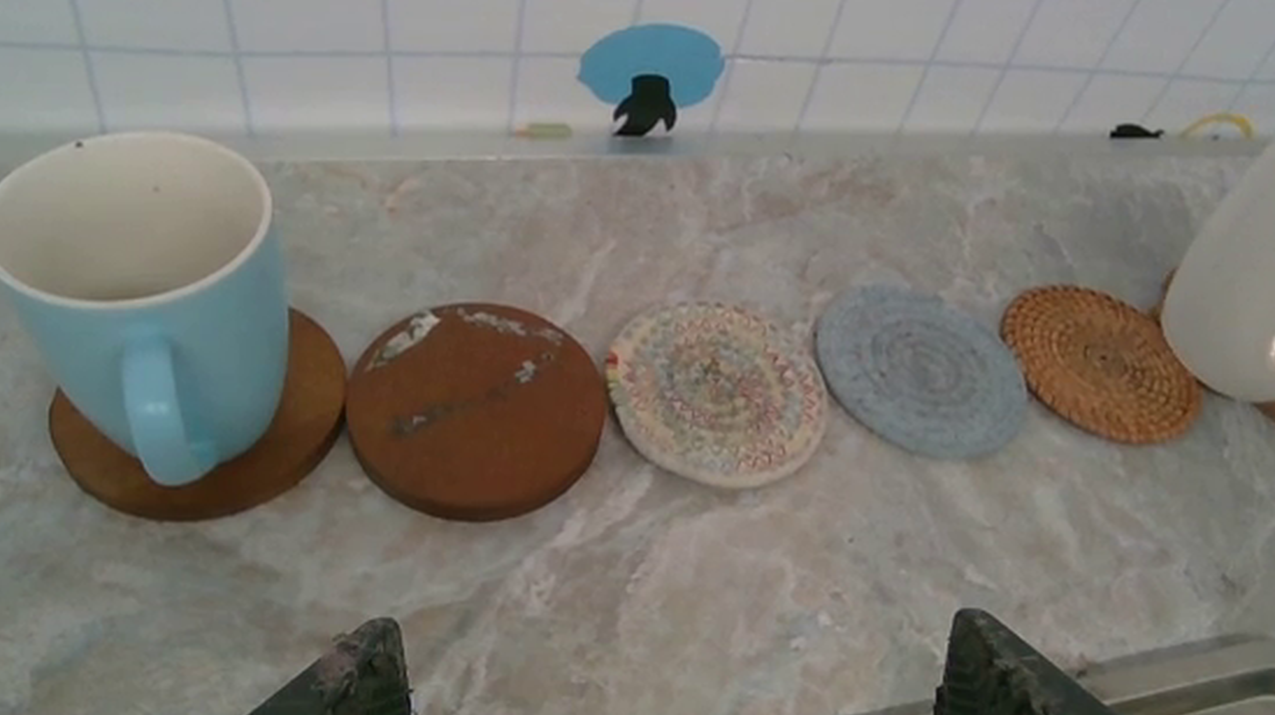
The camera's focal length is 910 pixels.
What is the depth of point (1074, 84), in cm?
64.4
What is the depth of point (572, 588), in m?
0.35
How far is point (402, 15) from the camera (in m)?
0.49
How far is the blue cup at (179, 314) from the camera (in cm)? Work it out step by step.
Actual size ≈ 11.8 cm
Edge pixels: (78, 143), (254, 441)
Apparent size = √((254 − 78)² + (441 − 143)²) = 346 px
Distance from the camera = focal length × actual size / apparent size = 910 × 11.8 / 346 = 31.0 cm
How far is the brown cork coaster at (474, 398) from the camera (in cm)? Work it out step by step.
Actual size ≈ 10.6 cm
Edge pixels: (349, 413), (604, 413)
Apparent size = 604 − 349 = 255 px
Distance from the camera = focal length × actual size / apparent size = 910 × 10.6 / 255 = 37.8 cm
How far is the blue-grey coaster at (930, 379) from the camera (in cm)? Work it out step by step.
Actual size ≈ 11.0 cm
Edge pixels: (822, 313), (1016, 432)
Apparent size = √((1016 − 822)² + (432 − 313)²) = 228 px
Distance from the camera = focal length × actual size / apparent size = 910 × 11.0 / 228 = 43.9 cm
